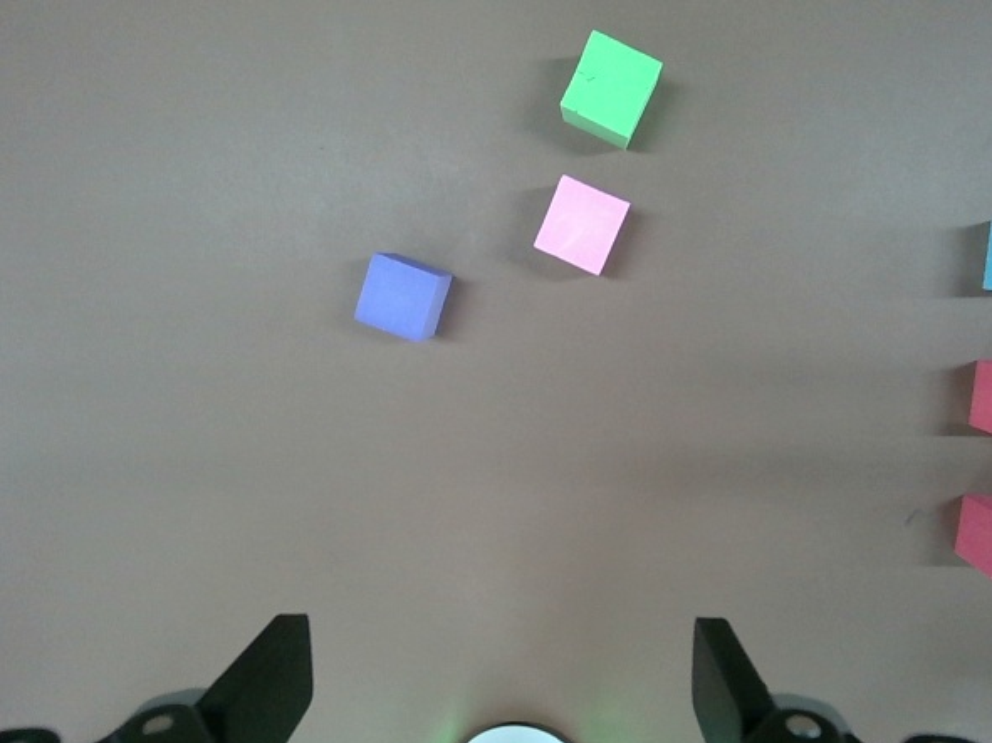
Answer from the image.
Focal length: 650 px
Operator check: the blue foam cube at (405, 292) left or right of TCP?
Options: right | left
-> left
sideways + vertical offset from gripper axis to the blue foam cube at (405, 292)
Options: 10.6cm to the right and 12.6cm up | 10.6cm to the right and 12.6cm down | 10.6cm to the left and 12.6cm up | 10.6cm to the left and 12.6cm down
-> 10.6cm to the left and 12.6cm up
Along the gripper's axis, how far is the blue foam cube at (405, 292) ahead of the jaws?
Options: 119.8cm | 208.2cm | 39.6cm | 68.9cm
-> 39.6cm
